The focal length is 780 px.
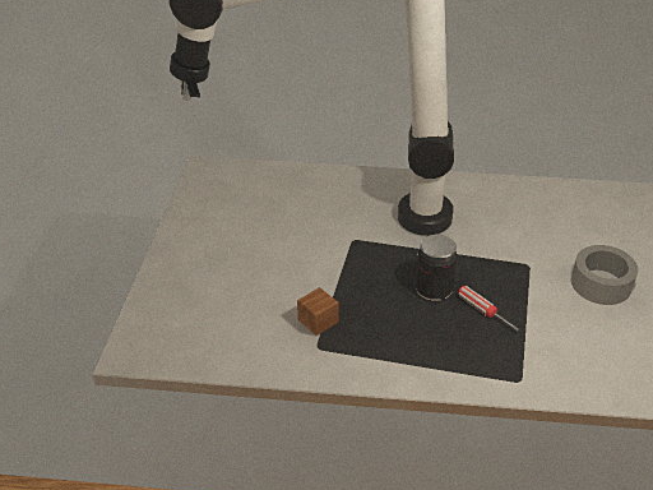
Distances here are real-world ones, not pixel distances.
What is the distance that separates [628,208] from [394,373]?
66.5cm

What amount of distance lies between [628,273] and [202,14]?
2.804 feet

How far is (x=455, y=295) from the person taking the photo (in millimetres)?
1401

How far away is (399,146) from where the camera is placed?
2.916 m

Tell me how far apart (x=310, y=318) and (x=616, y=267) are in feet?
1.898

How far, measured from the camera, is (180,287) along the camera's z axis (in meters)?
1.432

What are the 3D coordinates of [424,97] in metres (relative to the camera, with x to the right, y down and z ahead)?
(0.170, -0.256, 1.357)

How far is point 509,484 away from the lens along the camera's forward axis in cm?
181.7

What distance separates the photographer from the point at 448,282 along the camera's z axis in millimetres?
1363

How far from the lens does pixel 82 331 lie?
87.66 inches

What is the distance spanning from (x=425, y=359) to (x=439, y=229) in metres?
0.327

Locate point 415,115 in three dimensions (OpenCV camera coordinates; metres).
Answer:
(0.159, -0.231, 1.395)

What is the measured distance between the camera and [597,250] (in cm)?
141.5

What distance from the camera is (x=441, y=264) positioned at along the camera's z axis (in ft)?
4.367

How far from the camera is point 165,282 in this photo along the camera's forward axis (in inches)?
56.80

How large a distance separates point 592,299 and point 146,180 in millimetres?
1813

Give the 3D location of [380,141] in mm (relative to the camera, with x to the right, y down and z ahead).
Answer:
(205, -391, 2944)

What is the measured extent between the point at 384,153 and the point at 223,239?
1444 millimetres
